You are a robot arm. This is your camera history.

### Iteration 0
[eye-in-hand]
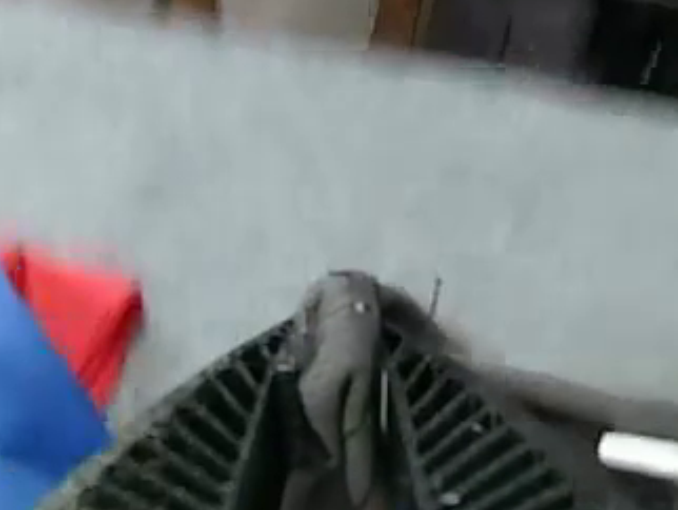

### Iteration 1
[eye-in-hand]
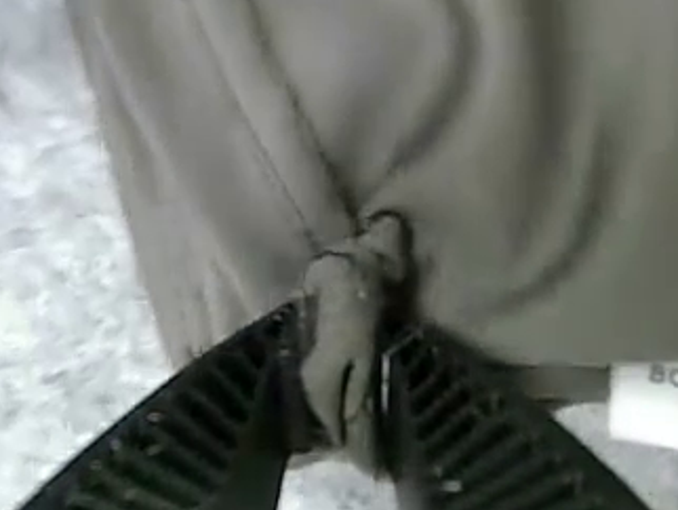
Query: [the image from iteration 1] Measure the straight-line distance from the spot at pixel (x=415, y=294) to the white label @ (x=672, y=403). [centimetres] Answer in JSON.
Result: {"answer_cm": 4.3}
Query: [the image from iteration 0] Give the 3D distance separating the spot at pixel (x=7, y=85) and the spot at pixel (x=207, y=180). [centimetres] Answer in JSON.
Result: {"answer_cm": 12.5}
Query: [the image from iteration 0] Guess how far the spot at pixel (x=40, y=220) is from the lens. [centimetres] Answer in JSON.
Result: {"answer_cm": 46.9}
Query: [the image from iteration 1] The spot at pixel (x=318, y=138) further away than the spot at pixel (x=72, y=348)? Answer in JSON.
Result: {"answer": false}
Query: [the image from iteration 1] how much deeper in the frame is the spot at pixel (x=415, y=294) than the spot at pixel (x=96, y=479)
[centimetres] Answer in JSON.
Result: {"answer_cm": 3.1}
